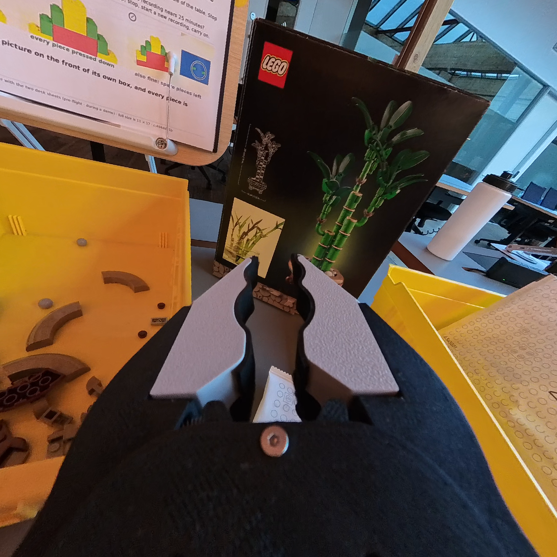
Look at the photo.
the spot at column 475, row 230 z-depth - 57.3 centimeters.
estimated depth of the spot at column 262, row 257 - 29.1 centimeters.
camera depth of the spot at column 473, row 268 - 63.7 centimeters.
distance camera to the spot at column 363, row 62 - 17.8 centimeters.
